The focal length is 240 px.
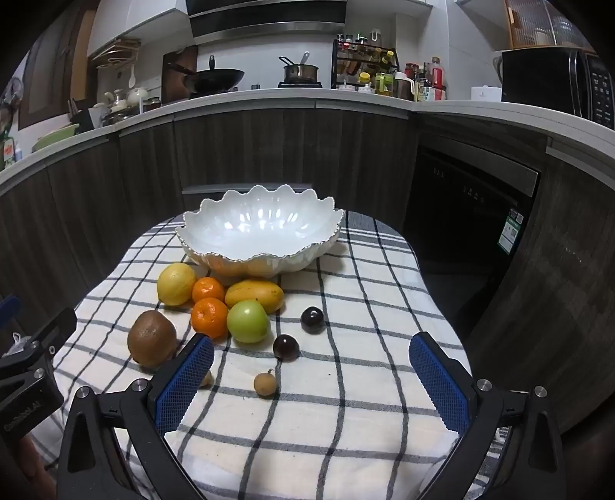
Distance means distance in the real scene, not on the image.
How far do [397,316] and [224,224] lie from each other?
0.36 m

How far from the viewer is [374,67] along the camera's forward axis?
89.1 centimetres

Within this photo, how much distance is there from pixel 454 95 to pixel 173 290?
1129 millimetres

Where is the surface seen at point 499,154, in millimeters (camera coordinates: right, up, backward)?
(402, 235, -343)

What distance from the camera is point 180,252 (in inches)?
15.92

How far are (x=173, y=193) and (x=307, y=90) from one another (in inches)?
28.74

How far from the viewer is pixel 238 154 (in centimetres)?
84.2

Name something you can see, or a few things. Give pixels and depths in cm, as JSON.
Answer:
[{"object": "mango", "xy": [255, 294], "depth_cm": 27.9}, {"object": "green apple", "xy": [248, 321], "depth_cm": 23.3}, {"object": "dishwasher", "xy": [473, 200], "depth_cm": 46.2}, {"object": "kiwi", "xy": [152, 343], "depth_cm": 19.2}, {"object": "lemon", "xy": [176, 284], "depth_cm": 27.1}, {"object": "white scalloped bowl", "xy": [261, 235], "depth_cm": 45.5}]

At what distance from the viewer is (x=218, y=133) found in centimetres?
78.5

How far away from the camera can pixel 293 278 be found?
35.6cm

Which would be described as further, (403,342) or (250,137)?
(250,137)

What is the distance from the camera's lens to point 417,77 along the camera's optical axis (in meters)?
0.77

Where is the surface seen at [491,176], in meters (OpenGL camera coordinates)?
(0.394, 0.194, -0.382)

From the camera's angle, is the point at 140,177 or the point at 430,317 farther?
the point at 140,177

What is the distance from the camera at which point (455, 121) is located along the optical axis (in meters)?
0.49

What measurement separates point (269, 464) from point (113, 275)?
413 mm

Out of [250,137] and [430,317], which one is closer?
[430,317]

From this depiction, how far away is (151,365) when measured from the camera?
0.640 feet
